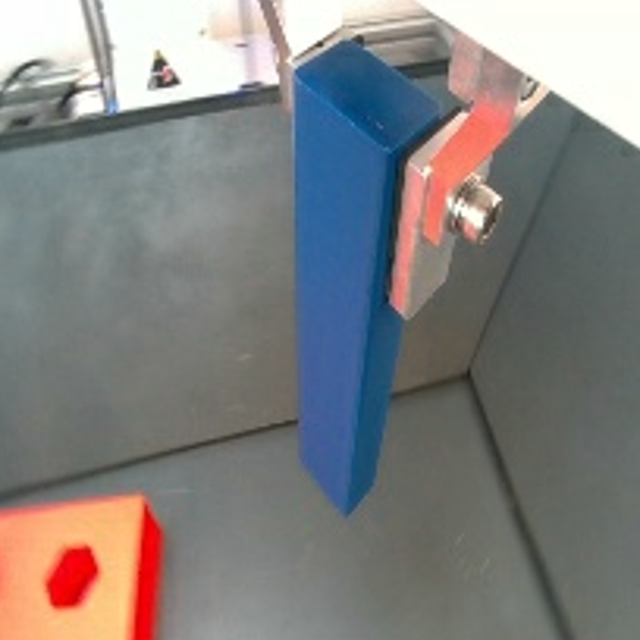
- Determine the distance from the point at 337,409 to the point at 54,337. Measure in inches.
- around 12.7 inches
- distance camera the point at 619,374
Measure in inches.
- around 14.3 inches
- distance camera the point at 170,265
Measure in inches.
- around 16.4 inches
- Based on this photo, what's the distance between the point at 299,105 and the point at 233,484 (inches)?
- around 13.2 inches
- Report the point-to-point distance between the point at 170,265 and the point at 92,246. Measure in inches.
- around 2.5 inches
